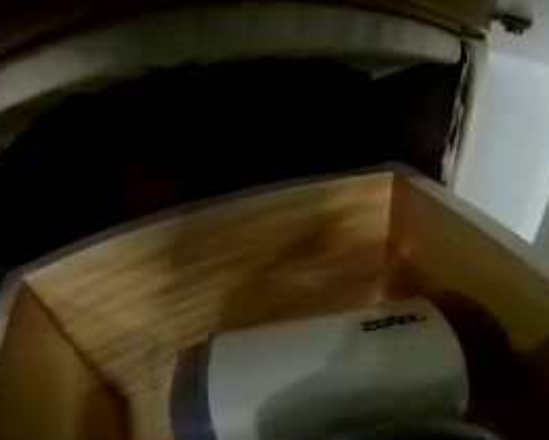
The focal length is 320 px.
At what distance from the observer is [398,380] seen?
0.310ft

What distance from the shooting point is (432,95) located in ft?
0.53

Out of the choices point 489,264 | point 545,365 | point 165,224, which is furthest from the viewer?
point 165,224

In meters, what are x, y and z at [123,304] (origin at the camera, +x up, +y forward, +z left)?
(-0.037, 0.167, 0.078)

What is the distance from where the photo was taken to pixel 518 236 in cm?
11.0

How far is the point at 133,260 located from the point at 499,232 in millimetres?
167

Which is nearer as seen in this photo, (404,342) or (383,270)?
(404,342)

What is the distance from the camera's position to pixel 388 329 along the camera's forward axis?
0.11m

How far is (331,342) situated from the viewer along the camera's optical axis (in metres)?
0.11

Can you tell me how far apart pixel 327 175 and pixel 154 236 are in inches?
3.56

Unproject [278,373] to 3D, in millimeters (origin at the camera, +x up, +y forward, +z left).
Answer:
(-52, 106, 1)

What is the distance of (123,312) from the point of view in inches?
6.62

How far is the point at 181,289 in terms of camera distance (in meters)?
0.17

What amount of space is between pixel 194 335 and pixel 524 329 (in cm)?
17.2

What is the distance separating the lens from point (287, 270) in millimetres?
184

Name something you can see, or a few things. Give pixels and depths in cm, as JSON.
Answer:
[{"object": "dryer", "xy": [316, 394], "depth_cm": 9.8}, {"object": "open drawer", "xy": [245, 260], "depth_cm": 17.6}]

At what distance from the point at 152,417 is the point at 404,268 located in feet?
0.56

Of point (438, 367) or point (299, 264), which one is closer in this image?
point (438, 367)
